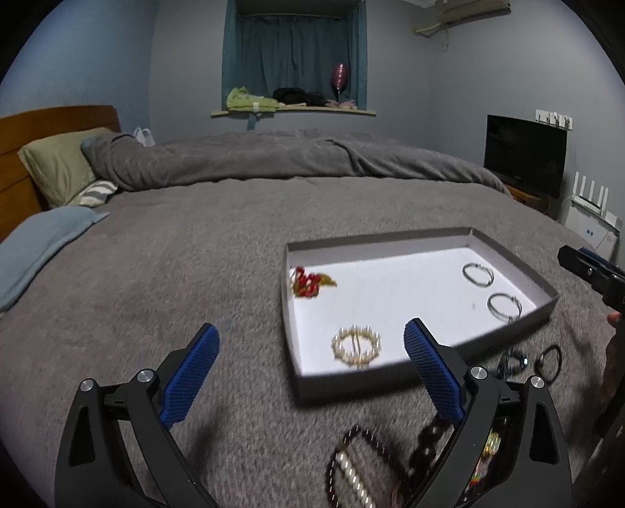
**Question:** Find the distance between the spot at pixel (x=132, y=190) and the camera.
**Answer:** 71.8 cm

**Question:** How far away does the spot at pixel (x=326, y=459) sit from the point where this was shot?
**Answer:** 10.3 cm

**Question:** Is the spot at pixel (x=417, y=431) further away from the camera than the spot at pixel (x=389, y=62)? Write 1 for yes and 0 for no.
**Answer:** 0

**Question:** Give me the range from the camera to the spot at pixel (x=304, y=157).
**Answer:** 76.5 cm

**Question:** depth from camera for the spot at pixel (x=315, y=276)
**Answer:** 26.7 cm

**Question:** Tell me the distance from the camera to the spot at pixel (x=505, y=310).
**Answer:** 20.2 cm

